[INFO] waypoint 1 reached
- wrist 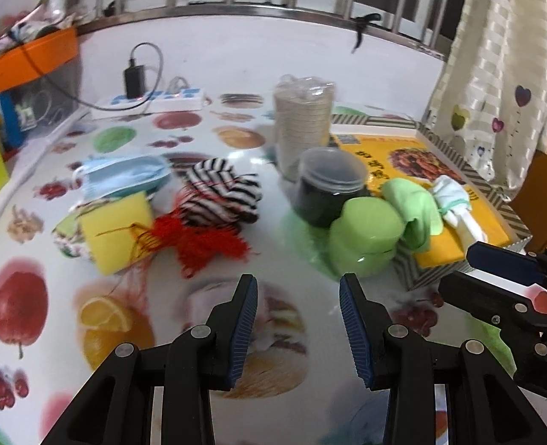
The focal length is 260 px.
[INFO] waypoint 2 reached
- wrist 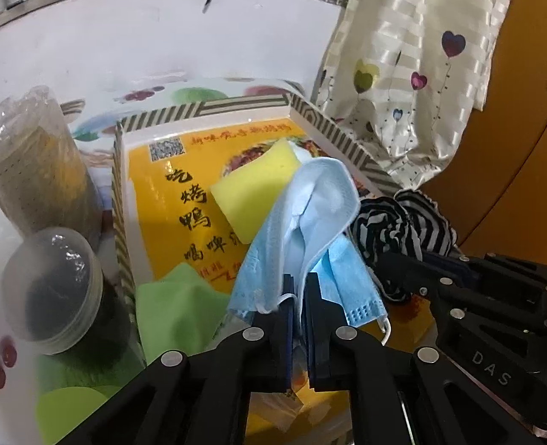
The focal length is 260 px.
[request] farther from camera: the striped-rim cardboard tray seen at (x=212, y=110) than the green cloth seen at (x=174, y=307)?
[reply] Yes
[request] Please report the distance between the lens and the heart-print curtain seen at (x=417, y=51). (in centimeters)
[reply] 46.3
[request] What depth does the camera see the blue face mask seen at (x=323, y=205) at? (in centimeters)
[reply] 12.1
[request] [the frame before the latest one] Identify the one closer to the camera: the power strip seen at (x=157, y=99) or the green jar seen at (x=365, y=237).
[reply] green jar
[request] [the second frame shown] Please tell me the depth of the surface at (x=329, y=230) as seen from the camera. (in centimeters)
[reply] 11.3
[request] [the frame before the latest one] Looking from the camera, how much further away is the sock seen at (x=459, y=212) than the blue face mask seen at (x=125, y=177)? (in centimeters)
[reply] 5.2
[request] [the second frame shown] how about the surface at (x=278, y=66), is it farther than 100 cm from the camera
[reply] No
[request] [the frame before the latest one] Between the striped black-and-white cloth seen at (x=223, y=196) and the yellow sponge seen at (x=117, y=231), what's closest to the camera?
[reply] yellow sponge
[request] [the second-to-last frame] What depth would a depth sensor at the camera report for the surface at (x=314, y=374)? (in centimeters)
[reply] 16.3
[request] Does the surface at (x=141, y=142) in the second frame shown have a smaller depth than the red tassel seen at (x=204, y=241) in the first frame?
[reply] No
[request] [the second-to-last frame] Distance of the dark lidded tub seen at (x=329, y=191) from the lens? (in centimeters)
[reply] 23.5
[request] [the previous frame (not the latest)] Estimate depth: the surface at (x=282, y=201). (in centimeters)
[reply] 29.5
